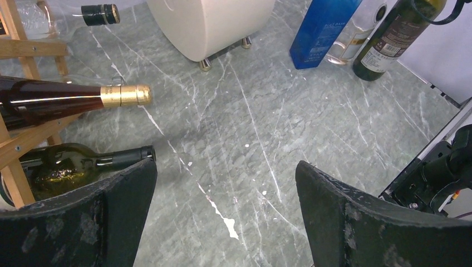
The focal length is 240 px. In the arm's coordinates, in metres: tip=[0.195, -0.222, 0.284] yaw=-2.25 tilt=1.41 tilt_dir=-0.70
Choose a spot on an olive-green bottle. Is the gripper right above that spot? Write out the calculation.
Olive-green bottle: at (63, 167)
Spot straight below the gripper: (208, 230)
Error right in the picture ≈ -0.195 m
Error up in the picture ≈ 0.056 m
Picture right, in the arm's axes = (cos(yaw), sin(yaw)) = (cos(-2.25), sin(-2.25)) = (-0.628, -0.778)
Picture up, in the arm's axes = (-sin(yaw), cos(yaw)) = (0.778, -0.628)
Move = error right * picture right + error up * picture up = -0.195 * (-0.628, -0.778) + 0.056 * (0.778, -0.628) = (0.166, 0.117) m
Target = tip + move = (0.195, -0.222) + (0.166, 0.117) = (0.361, -0.105) m
Distance to move = sqrt(0.166^2 + 0.117^2) = 0.203 m
Lined up (within 0.02 m)? 0.203 >= 0.02, so no
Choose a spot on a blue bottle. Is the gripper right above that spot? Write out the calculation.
Blue bottle: at (330, 13)
Spot straight below the gripper: (208, 230)
Error right in the picture ≈ 0.193 m
Error up in the picture ≈ 0.356 m
Picture right, in the arm's axes = (cos(yaw), sin(yaw)) = (cos(-2.25), sin(-2.25)) = (-0.628, -0.778)
Picture up, in the arm's axes = (-sin(yaw), cos(yaw)) = (0.778, -0.628)
Move = error right * picture right + error up * picture up = 0.193 * (-0.628, -0.778) + 0.356 * (0.778, -0.628) = (0.156, -0.374) m
Target = tip + move = (0.195, -0.222) + (0.156, -0.374) = (0.351, -0.596) m
Distance to move = sqrt(0.156^2 + (-0.374)^2) = 0.405 m
Lined up (within 0.02 m)? 0.405 >= 0.02, so no
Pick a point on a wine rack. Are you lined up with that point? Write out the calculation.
Wine rack: at (18, 142)
Spot straight below the gripper: (208, 230)
Error right in the picture ≈ -0.220 m
Error up in the picture ≈ 0.062 m
Picture right, in the arm's axes = (cos(yaw), sin(yaw)) = (cos(-2.25), sin(-2.25)) = (-0.628, -0.778)
Picture up, in the arm's axes = (-sin(yaw), cos(yaw)) = (0.778, -0.628)
Move = error right * picture right + error up * picture up = -0.220 * (-0.628, -0.778) + 0.062 * (0.778, -0.628) = (0.186, 0.132) m
Target = tip + move = (0.195, -0.222) + (0.186, 0.132) = (0.381, -0.090) m
Distance to move = sqrt(0.186^2 + 0.132^2) = 0.228 m
Lined up (within 0.02 m)? 0.228 >= 0.02, so no
